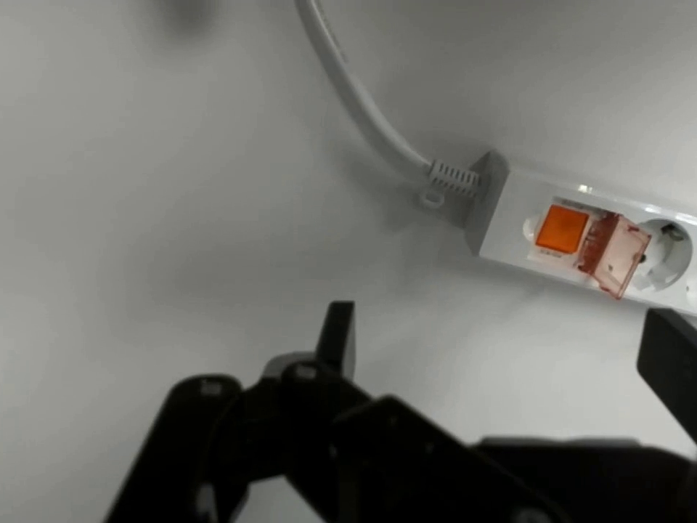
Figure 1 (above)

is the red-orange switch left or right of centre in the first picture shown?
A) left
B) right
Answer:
B) right
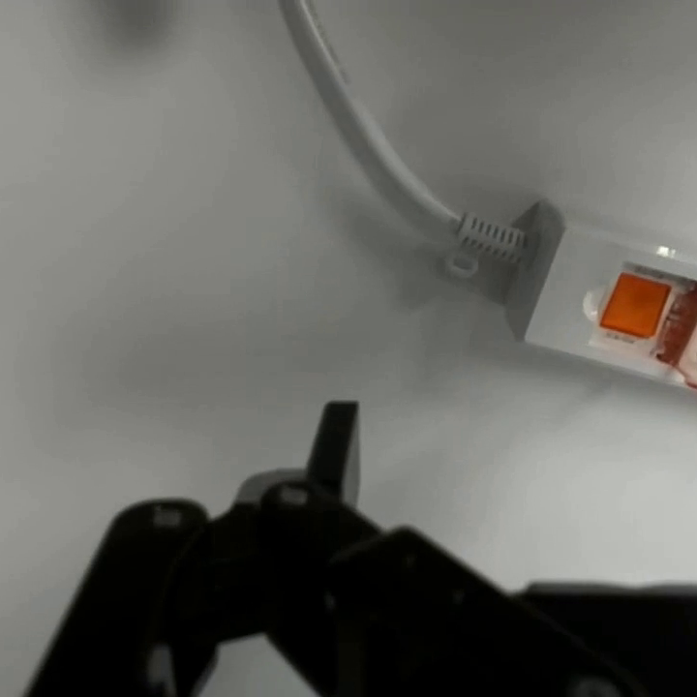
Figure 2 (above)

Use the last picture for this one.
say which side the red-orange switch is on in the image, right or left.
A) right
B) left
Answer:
A) right
